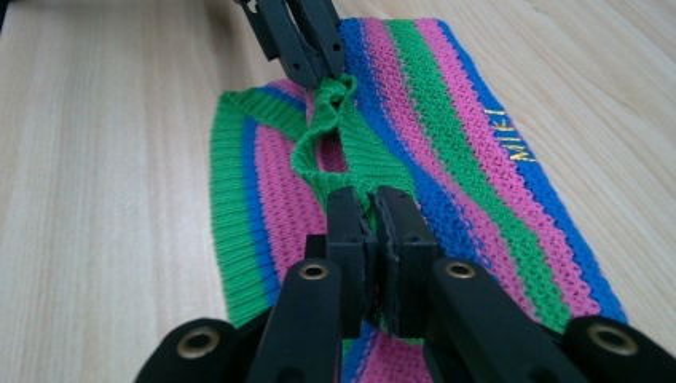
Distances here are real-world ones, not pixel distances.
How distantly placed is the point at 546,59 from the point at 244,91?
0.632ft

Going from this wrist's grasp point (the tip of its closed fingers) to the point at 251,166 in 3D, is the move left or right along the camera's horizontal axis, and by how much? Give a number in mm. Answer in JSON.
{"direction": "left", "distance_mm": 52}

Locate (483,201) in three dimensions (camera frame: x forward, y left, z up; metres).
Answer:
(0.118, -0.050, -0.004)

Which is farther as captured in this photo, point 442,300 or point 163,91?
point 163,91

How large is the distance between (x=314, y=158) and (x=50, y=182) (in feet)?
0.443

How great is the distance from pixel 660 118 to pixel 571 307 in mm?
179

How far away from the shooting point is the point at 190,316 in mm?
139

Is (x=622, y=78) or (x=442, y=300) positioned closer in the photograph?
(x=442, y=300)

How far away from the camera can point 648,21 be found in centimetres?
24.8

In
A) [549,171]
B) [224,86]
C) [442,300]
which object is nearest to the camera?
[442,300]

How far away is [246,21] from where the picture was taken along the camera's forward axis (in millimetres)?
232

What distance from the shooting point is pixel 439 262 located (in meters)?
0.070

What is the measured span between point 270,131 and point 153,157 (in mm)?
61

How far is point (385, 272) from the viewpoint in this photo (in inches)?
3.13

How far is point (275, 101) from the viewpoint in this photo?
18.5 centimetres

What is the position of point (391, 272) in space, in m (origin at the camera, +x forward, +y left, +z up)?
(0.076, -0.012, -0.018)

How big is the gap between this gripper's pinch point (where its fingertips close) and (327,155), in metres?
0.036

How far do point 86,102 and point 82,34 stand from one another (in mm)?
63

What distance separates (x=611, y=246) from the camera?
16.1 centimetres

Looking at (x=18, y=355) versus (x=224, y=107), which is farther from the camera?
(x=224, y=107)

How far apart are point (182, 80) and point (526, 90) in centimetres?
20.7

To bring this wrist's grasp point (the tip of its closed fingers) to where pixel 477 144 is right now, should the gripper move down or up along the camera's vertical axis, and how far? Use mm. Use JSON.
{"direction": "up", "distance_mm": 26}

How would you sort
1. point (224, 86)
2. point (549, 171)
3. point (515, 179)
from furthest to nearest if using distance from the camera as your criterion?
point (224, 86) → point (549, 171) → point (515, 179)

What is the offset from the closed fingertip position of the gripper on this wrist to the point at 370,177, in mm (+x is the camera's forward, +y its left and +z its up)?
(6, -3, 11)

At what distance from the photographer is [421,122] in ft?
0.518

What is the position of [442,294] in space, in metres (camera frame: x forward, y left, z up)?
(0.062, -0.019, -0.019)

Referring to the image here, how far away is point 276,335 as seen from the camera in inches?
2.07
